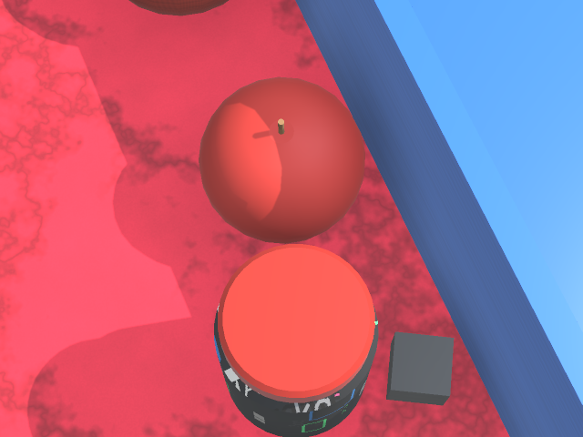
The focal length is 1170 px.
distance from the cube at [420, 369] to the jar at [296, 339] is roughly 88mm
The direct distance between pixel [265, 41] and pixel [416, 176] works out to 124mm.
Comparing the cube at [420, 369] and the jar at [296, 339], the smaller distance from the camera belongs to the jar.
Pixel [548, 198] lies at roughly 527mm from the camera.
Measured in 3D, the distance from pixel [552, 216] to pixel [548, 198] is 8mm.
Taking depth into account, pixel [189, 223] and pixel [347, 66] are 100mm apart.
